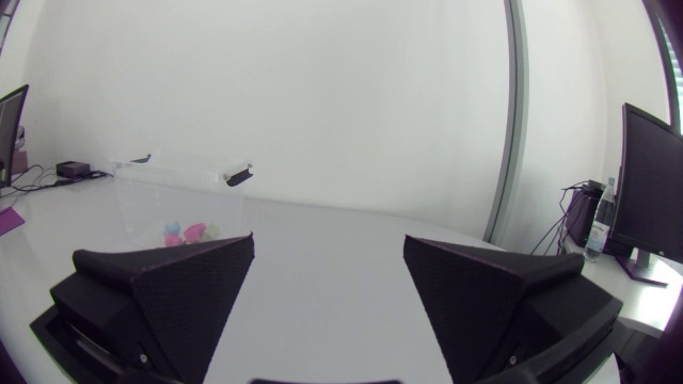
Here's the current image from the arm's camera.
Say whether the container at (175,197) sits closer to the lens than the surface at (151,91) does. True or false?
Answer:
True
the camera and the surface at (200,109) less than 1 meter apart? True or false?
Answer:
True
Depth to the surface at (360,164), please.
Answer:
~79.0 centimeters
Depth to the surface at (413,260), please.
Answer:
~9.2 centimeters
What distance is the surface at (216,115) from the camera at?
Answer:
~73.4 centimeters
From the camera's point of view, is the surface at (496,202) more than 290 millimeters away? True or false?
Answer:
True
